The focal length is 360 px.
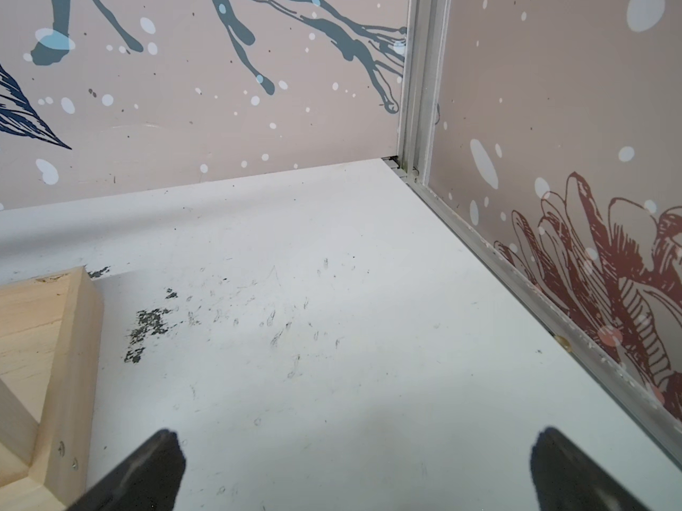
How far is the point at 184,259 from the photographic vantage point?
1.096 ft

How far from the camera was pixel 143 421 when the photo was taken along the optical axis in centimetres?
21.9

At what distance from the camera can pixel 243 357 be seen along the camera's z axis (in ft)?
0.826

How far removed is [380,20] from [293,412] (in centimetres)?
43.2

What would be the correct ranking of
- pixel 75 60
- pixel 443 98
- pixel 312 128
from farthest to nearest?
pixel 312 128 > pixel 443 98 > pixel 75 60

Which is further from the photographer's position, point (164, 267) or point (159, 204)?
point (159, 204)

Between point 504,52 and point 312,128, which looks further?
point 312,128

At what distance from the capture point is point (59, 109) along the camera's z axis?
395mm

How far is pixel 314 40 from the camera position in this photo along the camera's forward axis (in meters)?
0.431

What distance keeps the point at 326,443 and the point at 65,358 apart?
0.500ft

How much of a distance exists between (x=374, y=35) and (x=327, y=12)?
6.6 centimetres

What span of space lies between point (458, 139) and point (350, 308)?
27.3 centimetres

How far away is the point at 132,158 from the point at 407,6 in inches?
15.07

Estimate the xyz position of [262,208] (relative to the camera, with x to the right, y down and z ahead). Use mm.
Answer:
(-86, -49, 401)

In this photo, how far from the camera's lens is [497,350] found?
0.254 meters

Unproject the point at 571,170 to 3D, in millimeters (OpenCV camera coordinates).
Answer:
(194, -67, 288)

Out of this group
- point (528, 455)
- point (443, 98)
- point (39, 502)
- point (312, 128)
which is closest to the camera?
point (39, 502)

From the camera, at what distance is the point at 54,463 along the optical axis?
0.171 metres

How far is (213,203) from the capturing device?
1.340ft

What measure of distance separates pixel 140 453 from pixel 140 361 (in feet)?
0.621

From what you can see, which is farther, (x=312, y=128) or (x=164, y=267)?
(x=312, y=128)

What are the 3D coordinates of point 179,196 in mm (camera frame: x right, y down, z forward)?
(-185, -64, 420)

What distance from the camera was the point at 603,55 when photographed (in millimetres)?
239
